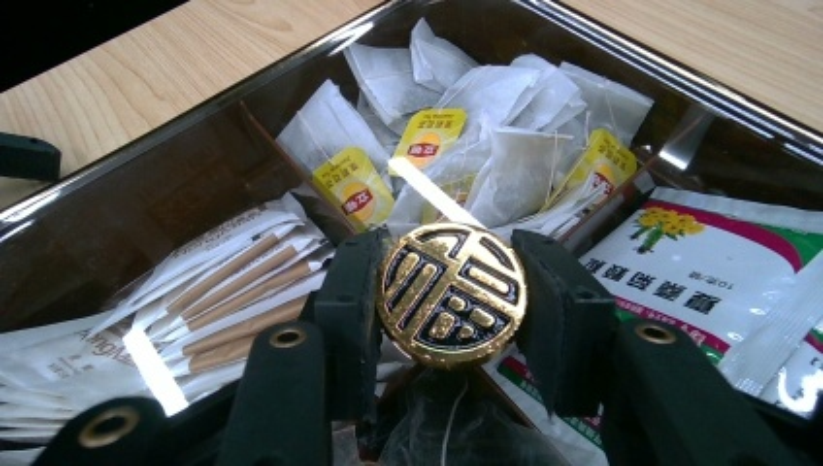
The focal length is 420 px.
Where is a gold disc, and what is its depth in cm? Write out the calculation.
Pixel: (453, 278)
Edge pixels: (451, 224), (451, 367)
Size in the image = 367 - 224 = 143 px
Physical size ≈ 3.0 cm
Distance from the camera = focal length · physical size / size in the image = 420 · 3.0 / 143 = 8.8 cm
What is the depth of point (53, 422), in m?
0.111
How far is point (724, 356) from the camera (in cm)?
10.7
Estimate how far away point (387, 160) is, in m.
0.170
